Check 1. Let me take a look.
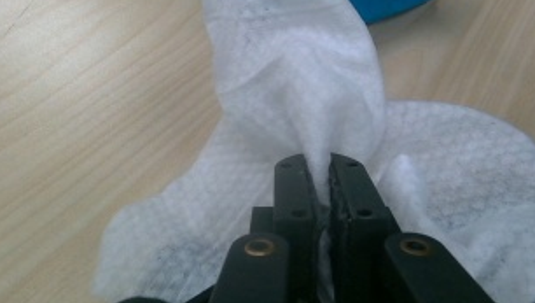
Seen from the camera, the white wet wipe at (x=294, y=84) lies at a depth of 4.4 inches.
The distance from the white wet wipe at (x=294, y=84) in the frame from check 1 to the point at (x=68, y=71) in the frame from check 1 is 4.7 inches.
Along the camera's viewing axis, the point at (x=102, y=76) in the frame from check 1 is 7.0 inches out.
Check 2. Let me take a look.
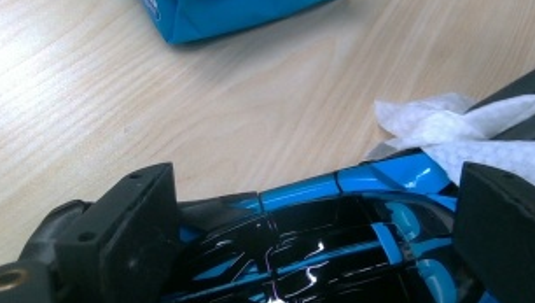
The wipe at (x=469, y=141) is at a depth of 4.4 inches.
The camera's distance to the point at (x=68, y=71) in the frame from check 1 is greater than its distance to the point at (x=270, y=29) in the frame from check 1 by 2.1 inches.
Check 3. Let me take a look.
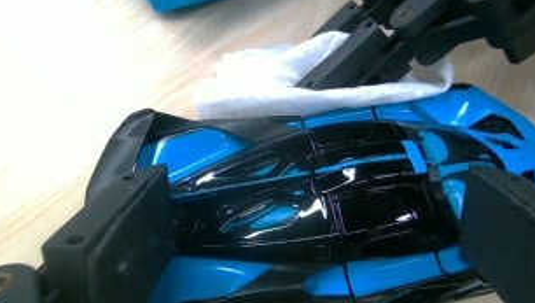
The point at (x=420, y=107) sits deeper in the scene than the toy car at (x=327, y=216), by 1.4 inches.
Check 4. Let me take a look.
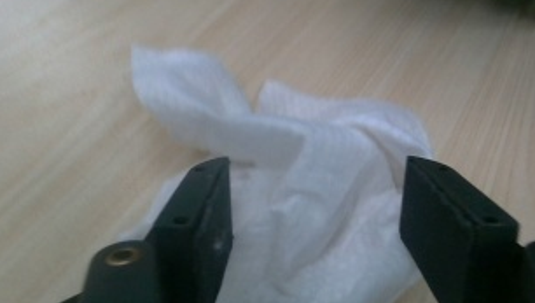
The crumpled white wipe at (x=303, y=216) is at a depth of 3.7 inches.
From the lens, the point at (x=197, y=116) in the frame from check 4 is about 4.3 inches away.
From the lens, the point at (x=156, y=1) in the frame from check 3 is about 7.7 inches away.
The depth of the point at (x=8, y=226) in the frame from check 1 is 5.4 inches.
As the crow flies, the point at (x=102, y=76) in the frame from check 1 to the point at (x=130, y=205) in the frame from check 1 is 2.9 inches.
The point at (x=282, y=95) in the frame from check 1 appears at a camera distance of 4.6 inches.
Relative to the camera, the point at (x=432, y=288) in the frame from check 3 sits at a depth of 3.8 inches.
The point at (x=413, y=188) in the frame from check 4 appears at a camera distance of 3.4 inches.
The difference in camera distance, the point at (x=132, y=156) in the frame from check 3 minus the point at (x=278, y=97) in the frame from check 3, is -0.9 inches.
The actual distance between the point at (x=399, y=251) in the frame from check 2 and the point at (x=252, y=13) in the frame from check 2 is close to 5.6 inches.
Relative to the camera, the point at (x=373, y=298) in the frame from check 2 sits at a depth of 3.4 inches.
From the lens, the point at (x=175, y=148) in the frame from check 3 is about 4.1 inches away.
